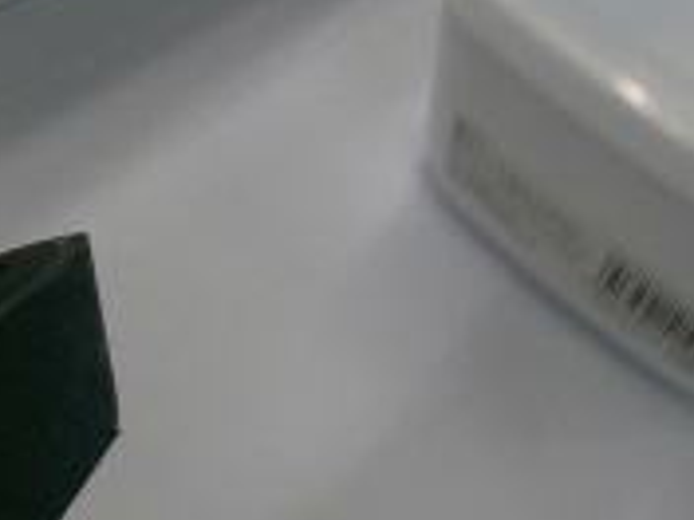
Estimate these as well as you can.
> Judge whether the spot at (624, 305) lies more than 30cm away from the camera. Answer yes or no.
no
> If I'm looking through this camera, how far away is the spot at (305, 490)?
about 15.8cm
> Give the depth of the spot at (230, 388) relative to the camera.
about 16.9cm
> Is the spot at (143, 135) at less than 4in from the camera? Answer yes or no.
no
